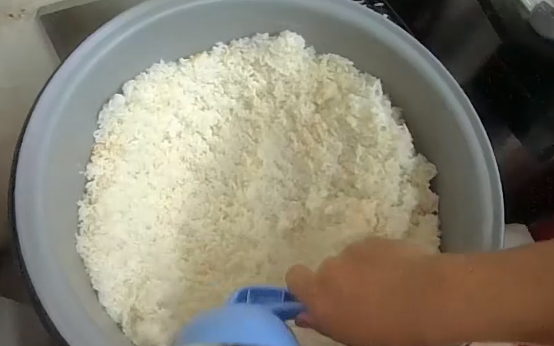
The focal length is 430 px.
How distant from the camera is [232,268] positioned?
420 millimetres

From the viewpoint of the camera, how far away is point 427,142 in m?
0.38

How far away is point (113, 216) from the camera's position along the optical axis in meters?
0.34

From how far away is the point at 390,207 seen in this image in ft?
1.18

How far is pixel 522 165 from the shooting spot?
0.44m

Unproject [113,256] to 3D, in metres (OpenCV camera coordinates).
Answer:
(-0.132, 0.066, 0.322)

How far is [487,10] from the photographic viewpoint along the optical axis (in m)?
0.42

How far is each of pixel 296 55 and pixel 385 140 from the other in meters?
0.12

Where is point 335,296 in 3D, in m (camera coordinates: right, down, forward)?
(0.038, 0.076, 0.259)

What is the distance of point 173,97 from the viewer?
397 millimetres

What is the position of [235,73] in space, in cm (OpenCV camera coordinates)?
(-3.8, -9.8, 41.0)

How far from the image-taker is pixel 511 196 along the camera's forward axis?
18.08 inches

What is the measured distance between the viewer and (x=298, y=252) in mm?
424
